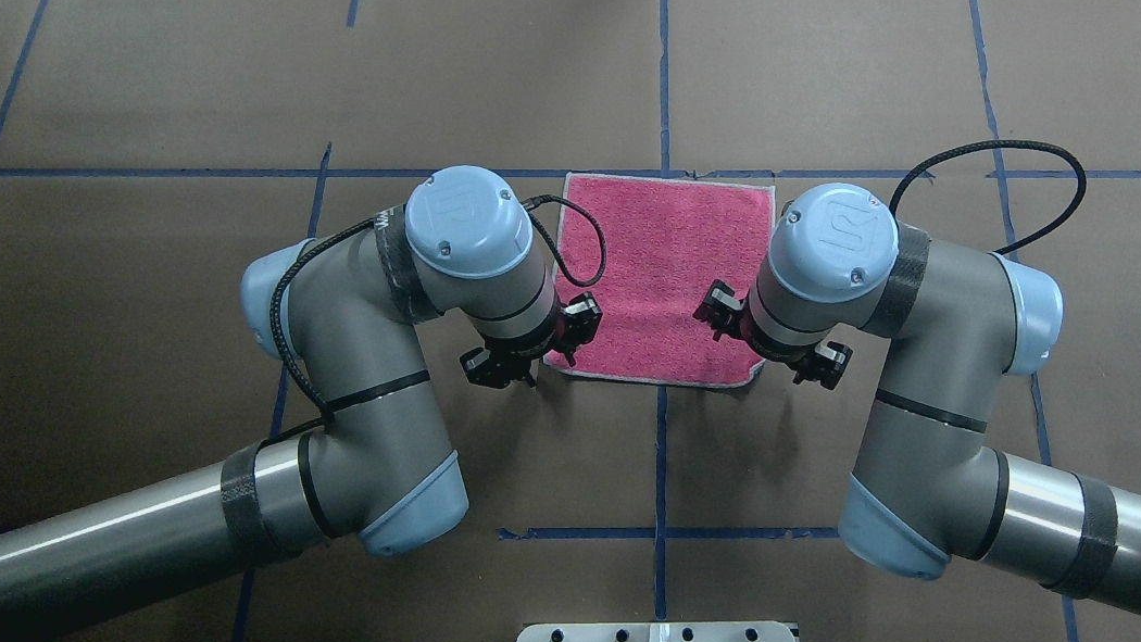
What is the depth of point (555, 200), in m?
0.883
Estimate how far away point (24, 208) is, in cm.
86.6
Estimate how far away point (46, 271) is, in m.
0.850
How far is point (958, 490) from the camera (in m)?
0.485
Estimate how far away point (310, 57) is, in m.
0.948
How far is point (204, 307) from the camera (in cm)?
82.8
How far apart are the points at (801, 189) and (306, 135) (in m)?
0.592
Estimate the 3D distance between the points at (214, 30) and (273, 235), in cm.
31.6
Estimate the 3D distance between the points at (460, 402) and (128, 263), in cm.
41.8
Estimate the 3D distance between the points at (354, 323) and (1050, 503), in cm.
46.5
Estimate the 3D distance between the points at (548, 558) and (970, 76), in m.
0.744
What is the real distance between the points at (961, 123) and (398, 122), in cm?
68.5
